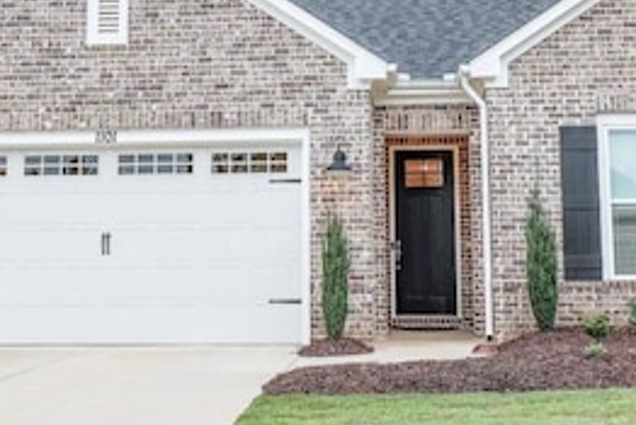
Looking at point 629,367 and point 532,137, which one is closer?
point 629,367

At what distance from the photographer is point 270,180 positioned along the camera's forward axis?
1236 centimetres

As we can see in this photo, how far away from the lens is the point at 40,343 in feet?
41.2

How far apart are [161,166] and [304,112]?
6.01 ft

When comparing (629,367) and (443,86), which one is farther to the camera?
(443,86)

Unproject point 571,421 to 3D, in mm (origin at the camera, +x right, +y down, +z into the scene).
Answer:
(1669, 1358, 7246)

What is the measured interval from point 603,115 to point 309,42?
11.2ft

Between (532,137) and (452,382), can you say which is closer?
(452,382)

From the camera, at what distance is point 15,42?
1251 centimetres

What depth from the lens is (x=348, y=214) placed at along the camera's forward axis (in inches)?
473

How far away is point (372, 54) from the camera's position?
12.2 meters

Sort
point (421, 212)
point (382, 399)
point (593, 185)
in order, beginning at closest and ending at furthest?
1. point (382, 399)
2. point (593, 185)
3. point (421, 212)

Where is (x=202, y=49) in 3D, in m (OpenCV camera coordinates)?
(-1.36, -1.91, 12.35)

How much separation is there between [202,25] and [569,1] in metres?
4.22

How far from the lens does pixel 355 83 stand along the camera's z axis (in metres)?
12.1

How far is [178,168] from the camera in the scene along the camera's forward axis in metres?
12.5

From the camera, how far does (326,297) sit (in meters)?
11.7

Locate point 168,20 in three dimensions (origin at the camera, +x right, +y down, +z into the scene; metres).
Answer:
(-1.77, -2.27, 12.42)

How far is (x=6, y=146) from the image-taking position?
12613 millimetres

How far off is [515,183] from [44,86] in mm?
5585

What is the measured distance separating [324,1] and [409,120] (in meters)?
2.75

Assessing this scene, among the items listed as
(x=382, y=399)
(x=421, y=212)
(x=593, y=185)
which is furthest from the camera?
(x=421, y=212)

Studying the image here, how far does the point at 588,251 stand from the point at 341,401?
4.56 meters
